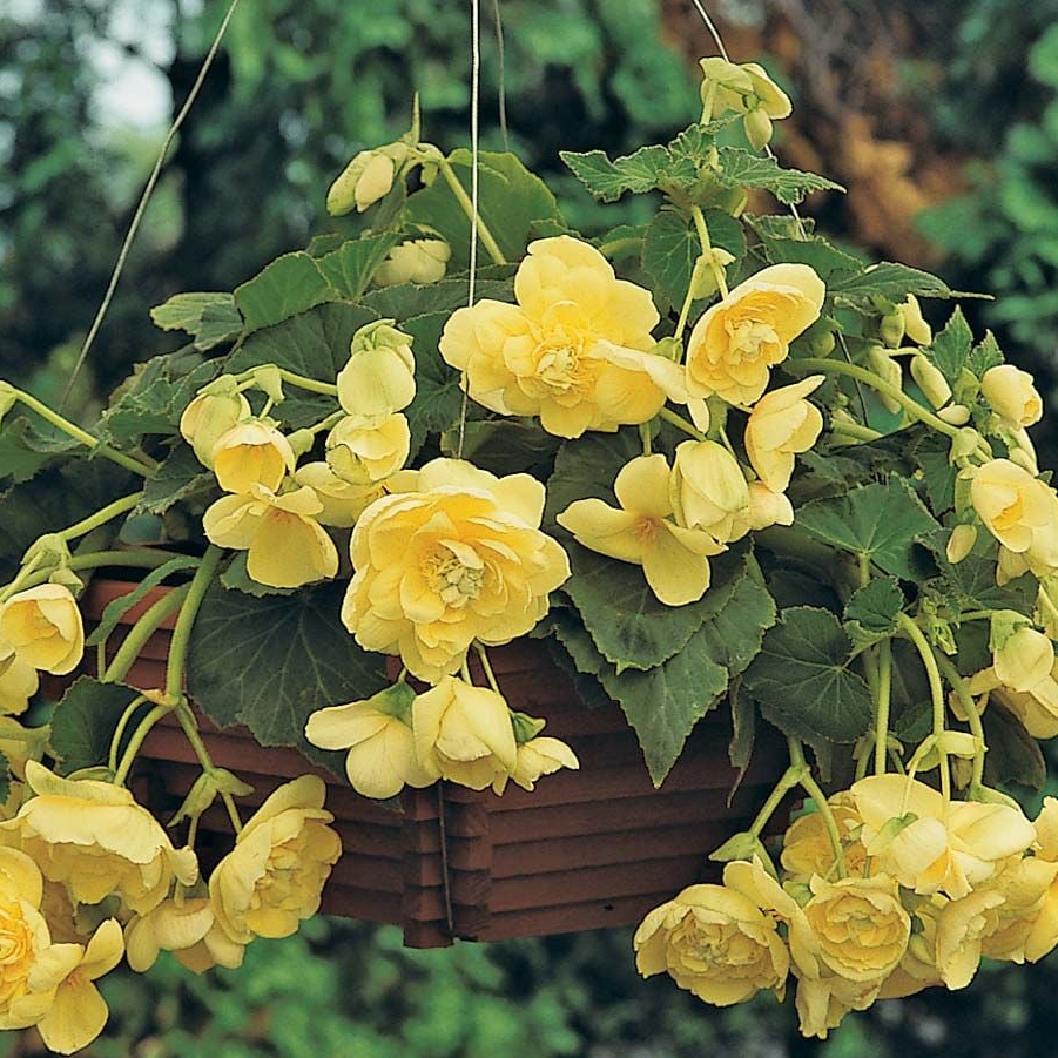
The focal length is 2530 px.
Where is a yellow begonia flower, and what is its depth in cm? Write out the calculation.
Location: (451, 566)
Edge pixels: (355, 634), (543, 500)
Size in the image = √((543 − 355)² + (634 − 500)²) = 231 px
Actual size ≈ 8.8 cm
Distance from the camera = focal length × actual size / size in the image = 2530 × 8.8 / 231 = 96.4 cm
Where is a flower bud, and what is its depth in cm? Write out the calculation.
Location: (368, 447)
Edge pixels: (327, 460), (409, 435)
Size in the image = √((409 − 327)² + (460 − 435)²) = 86 px
Actual size ≈ 3.4 cm
Distance from the camera = focal length × actual size / size in the image = 2530 × 3.4 / 86 = 100.0 cm
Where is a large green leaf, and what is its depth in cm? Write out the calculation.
Location: (682, 673)
Edge pixels: (624, 711), (774, 607)
Size in the image = √((774 − 624)² + (711 − 607)²) = 183 px
Actual size ≈ 7.5 cm
Distance from the camera = focal length × actual size / size in the image = 2530 × 7.5 / 183 = 103.7 cm
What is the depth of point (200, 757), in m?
1.108
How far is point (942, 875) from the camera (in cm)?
101.6
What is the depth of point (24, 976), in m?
1.052
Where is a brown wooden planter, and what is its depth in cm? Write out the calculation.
Location: (487, 834)
Edge pixels: (135, 773), (736, 829)
Size in the image = √((736 − 135)² + (829 − 773)²) = 604 px
Actual size ≈ 26.3 cm
Distance from the camera = focal length × actual size / size in the image = 2530 × 26.3 / 604 = 110.2 cm
